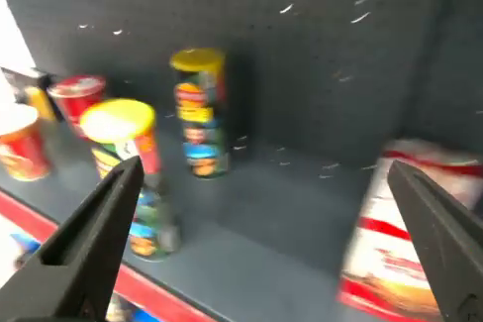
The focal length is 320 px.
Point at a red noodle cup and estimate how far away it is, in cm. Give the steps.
Position in the image: (78, 92)
Edges: (64, 114), (105, 86)
Size in pixels = √((105 - 64)² + (114 - 86)²) = 50 px
True size ≈ 8.3 cm
Depth = focal length · true size / size in pixels = 320 · 8.3 / 50 = 53.1 cm
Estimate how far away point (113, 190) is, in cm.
10.2
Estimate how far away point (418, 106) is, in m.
0.398
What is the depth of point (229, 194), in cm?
52.6
